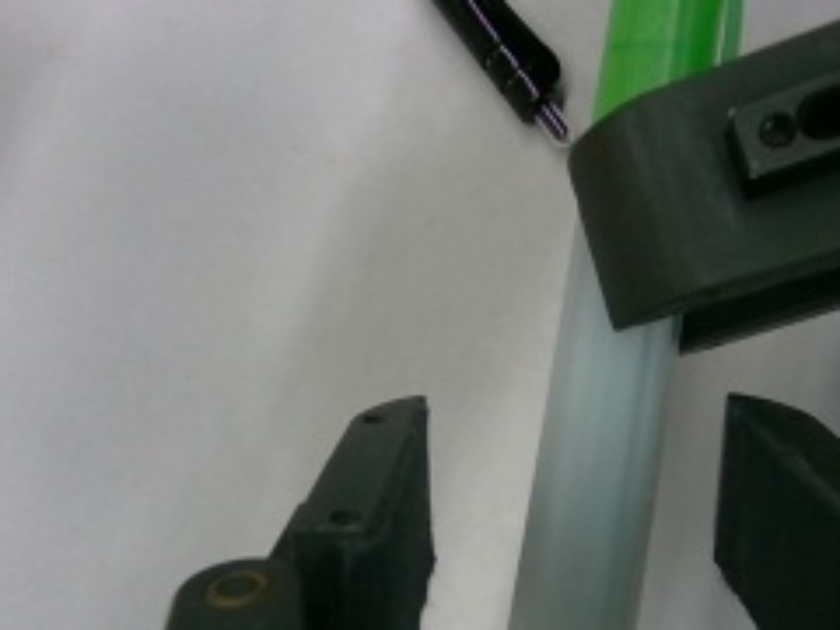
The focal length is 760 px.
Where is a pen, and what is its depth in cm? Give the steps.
Location: (516, 61)
Edges: (487, 69), (532, 36)
Size in pixels = √((532 - 487)² + (69 - 36)²) = 56 px
Actual size ≈ 1.3 cm
Distance = focal length × actual size / size in pixels = 760 × 1.3 / 56 = 17.6 cm
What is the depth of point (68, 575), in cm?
17.4
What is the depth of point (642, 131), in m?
0.081
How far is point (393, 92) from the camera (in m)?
0.190
